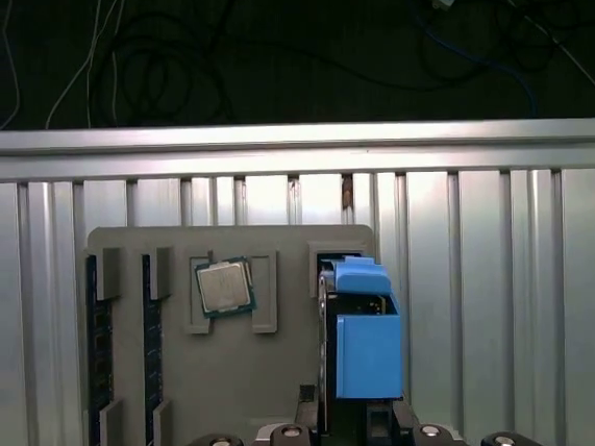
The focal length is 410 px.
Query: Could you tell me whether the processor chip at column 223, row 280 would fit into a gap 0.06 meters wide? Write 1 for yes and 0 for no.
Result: 1
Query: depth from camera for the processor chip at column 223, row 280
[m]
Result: 0.282 meters.
